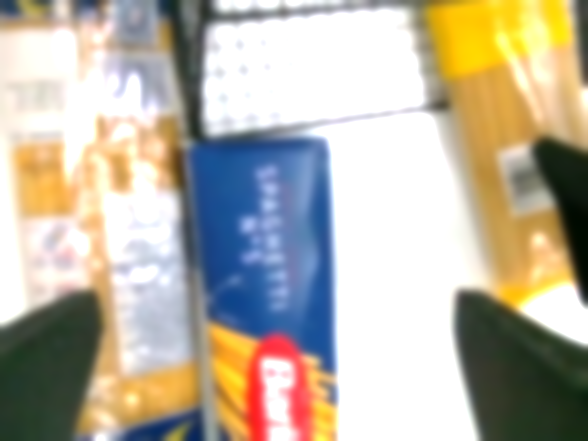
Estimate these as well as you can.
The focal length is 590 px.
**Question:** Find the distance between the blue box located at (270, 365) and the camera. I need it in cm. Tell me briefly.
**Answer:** Roughly 28.4 cm from the viewpoint.

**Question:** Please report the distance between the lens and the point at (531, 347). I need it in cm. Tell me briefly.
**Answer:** Approximately 10.2 cm.

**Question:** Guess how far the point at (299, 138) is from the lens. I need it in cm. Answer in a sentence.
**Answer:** The point at (299, 138) sits about 29.2 cm away.

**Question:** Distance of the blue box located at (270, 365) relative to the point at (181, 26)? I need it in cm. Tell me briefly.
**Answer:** 17.5 cm or so.

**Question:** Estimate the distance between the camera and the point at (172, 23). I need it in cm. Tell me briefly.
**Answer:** 30.2 cm, roughly.

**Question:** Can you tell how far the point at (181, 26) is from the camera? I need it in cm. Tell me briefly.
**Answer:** Maybe 30.2 cm.

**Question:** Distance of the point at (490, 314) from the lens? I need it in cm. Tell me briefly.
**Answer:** Approximately 12.5 cm.

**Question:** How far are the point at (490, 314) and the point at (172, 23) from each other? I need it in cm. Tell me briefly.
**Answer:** 23.7 cm

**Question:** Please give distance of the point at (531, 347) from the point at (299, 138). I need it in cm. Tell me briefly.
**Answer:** Straight line: 20.4 cm.

